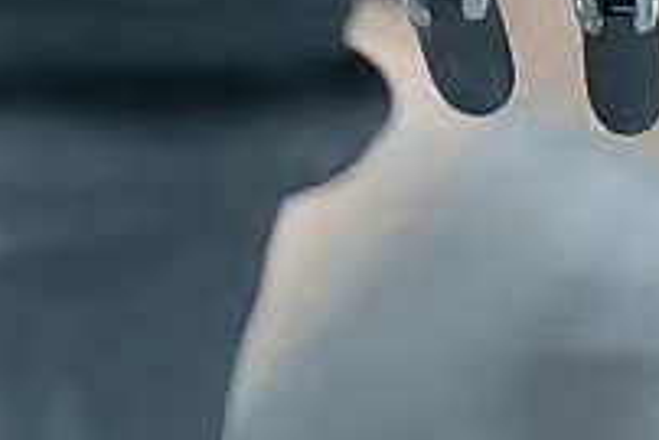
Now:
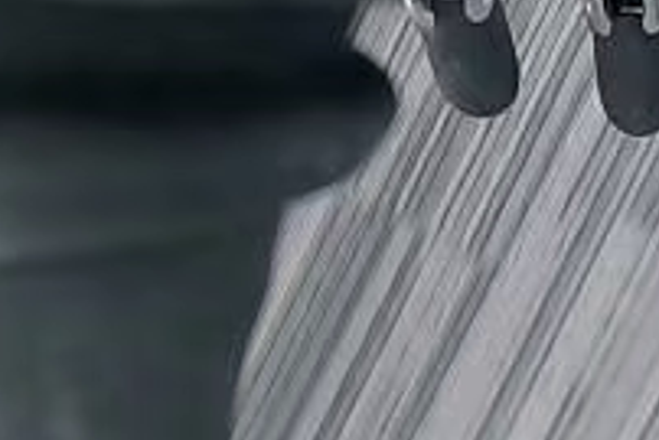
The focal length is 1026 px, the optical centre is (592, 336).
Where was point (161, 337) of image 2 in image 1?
on the gripper
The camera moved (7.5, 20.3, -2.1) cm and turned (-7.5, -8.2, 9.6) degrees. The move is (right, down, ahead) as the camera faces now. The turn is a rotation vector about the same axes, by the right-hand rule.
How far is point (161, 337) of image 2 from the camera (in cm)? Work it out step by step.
Same point in image 1: it moves with the camera, so can't triangulate
Estimated depth ≈ 5.9 cm
